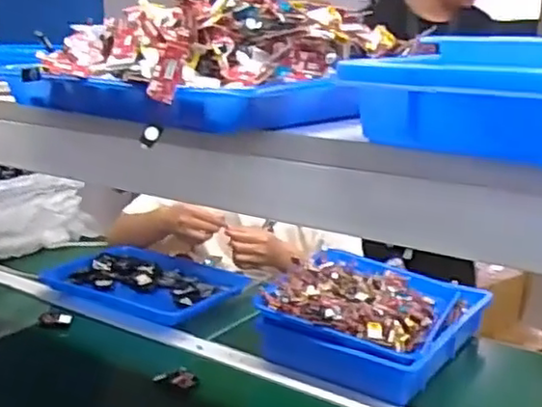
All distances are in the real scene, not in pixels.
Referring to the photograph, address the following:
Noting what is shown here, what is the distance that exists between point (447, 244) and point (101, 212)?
3.687 feet

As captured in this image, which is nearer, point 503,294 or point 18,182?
point 18,182

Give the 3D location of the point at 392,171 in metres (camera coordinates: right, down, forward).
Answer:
(0.069, -0.018, 0.397)

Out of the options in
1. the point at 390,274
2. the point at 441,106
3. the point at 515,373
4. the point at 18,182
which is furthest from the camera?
the point at 18,182

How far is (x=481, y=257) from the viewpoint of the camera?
1.290ft

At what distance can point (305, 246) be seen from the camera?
4.396ft

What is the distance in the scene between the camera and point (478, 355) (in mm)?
1066

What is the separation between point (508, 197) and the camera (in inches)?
15.15

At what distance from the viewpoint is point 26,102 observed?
47.1 centimetres

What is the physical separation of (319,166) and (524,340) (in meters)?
2.349

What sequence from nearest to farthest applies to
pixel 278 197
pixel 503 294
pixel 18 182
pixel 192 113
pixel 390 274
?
pixel 192 113 → pixel 278 197 → pixel 390 274 → pixel 18 182 → pixel 503 294

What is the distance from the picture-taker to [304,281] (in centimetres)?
103.8

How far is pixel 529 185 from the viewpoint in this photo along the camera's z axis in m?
0.381

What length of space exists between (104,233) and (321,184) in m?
1.105

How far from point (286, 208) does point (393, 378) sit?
1.754 ft

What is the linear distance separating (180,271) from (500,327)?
170.0cm

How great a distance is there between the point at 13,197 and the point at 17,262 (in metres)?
0.134

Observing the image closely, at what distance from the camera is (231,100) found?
36.5 cm

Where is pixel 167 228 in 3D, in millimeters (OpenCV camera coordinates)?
(-194, 46, 1248)

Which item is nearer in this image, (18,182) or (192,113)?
(192,113)

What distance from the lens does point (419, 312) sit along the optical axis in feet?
3.226

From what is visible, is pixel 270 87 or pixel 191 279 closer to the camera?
pixel 270 87

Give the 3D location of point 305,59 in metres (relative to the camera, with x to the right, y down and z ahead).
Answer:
(0.022, -0.095, 0.453)
